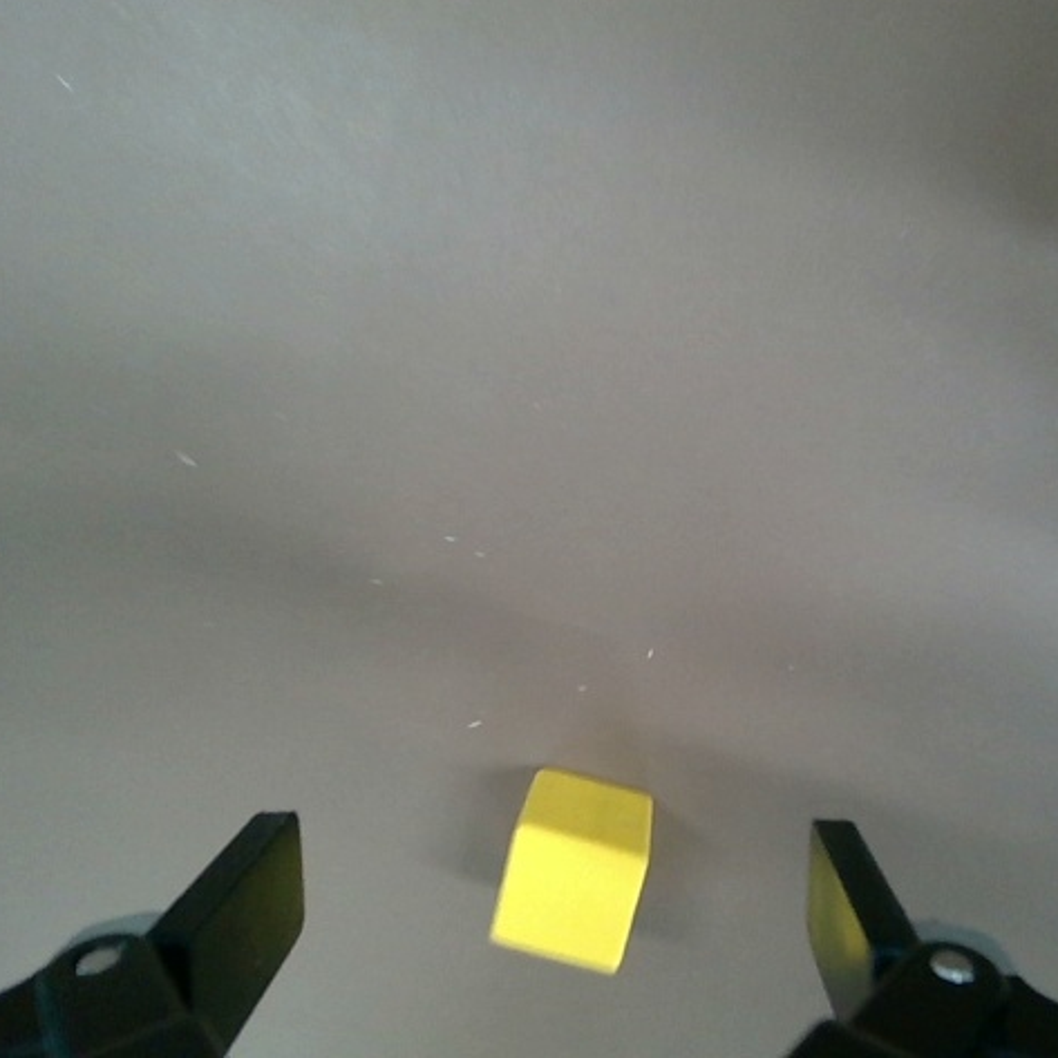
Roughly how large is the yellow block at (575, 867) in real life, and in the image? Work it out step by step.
Physical size ≈ 6.7 cm
Opposite edges: (552, 959), (598, 782)
Size in pixels = √((598 − 552)² + (959 − 782)²) = 183 px
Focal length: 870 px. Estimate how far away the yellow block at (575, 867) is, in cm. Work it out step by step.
Distance = focal length × physical size / size in pixels = 870 × 6.7 / 183 = 31.9 cm
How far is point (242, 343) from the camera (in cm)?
33.4
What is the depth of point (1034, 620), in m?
0.332
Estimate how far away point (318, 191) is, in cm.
32.1
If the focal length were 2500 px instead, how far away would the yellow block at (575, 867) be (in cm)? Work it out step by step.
Distance = focal length × physical size / size in pixels = 2500 × 6.7 / 183 = 91.5 cm
